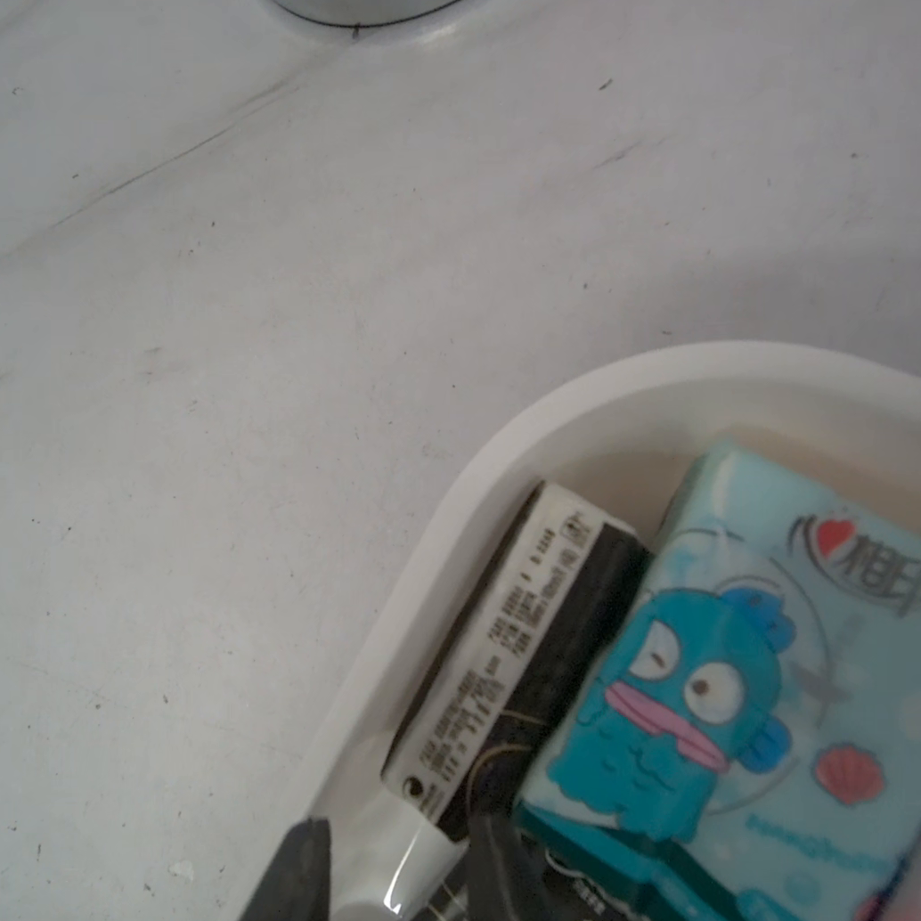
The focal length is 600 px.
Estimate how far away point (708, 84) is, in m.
0.166
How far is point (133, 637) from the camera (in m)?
0.203
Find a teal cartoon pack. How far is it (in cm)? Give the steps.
Pixel: (816, 662)
Opposite edges: (644, 916), (888, 524)
Apparent size = sqrt((888 - 644)^2 + (916 - 524)^2) = 462 px
Physical size ≈ 7.1 cm
Distance from the camera = focal length * physical size / apparent size = 600 * 7.1 / 462 = 9.2 cm
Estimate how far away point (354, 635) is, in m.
0.178
